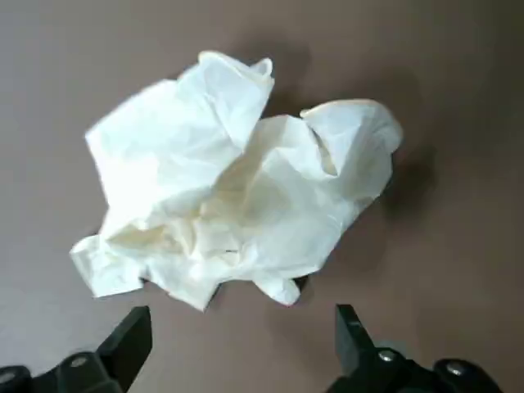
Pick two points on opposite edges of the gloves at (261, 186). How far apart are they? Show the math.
Actual size ≈ 15.8 cm
Edge pixels: (97, 166), (372, 201)
Size in the image = √((372 - 97)² + (201 - 166)²) = 277 px
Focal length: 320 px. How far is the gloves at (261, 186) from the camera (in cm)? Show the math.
Depth = focal length · actual size / size in the image = 320 · 15.8 / 277 = 18.3 cm
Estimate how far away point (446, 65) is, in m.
0.19
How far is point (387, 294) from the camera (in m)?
0.20
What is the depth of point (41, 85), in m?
0.18
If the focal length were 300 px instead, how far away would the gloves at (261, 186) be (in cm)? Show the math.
Depth = focal length · actual size / size in the image = 300 · 15.8 / 277 = 17.1 cm
